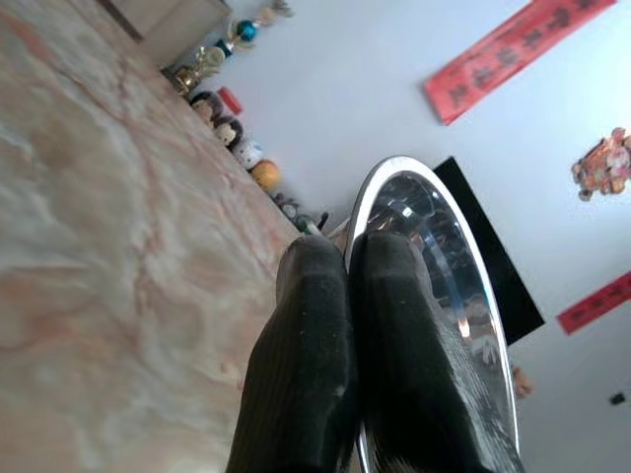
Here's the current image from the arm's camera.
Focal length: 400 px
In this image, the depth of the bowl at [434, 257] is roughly 0.189 m.
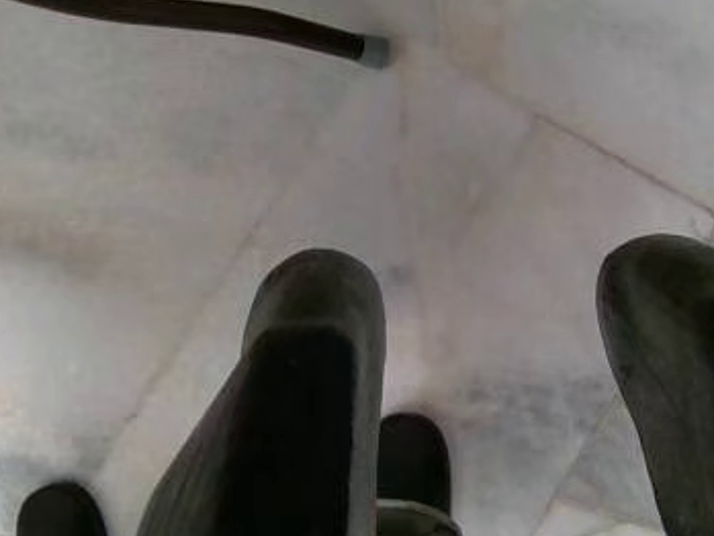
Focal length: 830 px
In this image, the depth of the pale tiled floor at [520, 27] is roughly 0.675 m.
